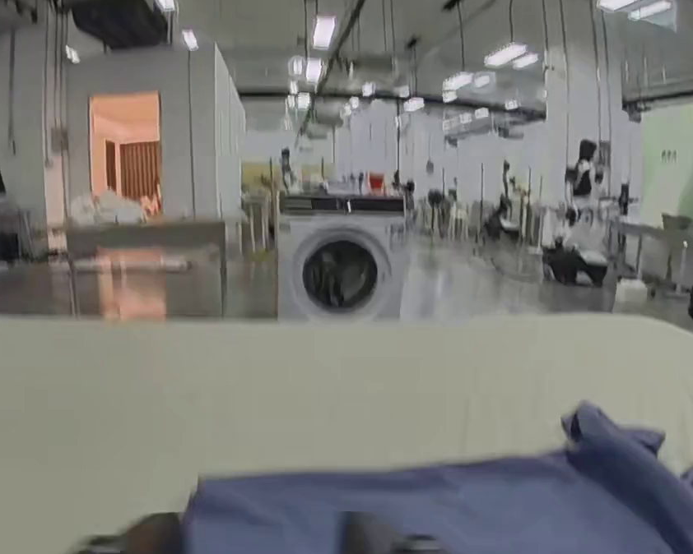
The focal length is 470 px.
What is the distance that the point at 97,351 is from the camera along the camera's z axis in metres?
0.761

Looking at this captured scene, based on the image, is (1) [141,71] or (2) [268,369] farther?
(1) [141,71]

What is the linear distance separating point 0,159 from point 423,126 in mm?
6831

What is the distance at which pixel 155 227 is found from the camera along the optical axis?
1.879 metres

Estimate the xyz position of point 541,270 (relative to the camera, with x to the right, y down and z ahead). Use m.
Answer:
(2.408, -0.105, 5.478)

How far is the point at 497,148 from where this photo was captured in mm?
8105

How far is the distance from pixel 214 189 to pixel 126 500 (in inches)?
257.86

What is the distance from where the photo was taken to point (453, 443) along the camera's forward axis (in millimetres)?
544

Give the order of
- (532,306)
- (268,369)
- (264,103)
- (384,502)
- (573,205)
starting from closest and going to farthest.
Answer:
1. (384,502)
2. (268,369)
3. (532,306)
4. (573,205)
5. (264,103)

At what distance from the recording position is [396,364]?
79.8 cm

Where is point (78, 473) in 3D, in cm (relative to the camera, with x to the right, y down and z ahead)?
(-28.2, 21.2, 41.0)

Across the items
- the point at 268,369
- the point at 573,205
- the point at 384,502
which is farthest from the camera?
the point at 573,205

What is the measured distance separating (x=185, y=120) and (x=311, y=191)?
16.723 ft

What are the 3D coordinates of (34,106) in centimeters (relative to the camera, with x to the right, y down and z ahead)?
(-412.9, -247.3, 514.4)

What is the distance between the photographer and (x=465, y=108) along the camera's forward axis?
317.65 inches

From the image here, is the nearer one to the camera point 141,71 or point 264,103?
point 141,71

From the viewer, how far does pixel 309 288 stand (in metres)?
2.137

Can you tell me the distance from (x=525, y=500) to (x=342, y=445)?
8.73 inches

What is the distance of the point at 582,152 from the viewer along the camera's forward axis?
4646 mm

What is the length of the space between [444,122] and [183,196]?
4715 millimetres

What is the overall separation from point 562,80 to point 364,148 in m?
3.479

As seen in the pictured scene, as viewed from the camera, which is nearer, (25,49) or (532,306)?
(532,306)

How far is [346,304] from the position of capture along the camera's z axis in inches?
86.83
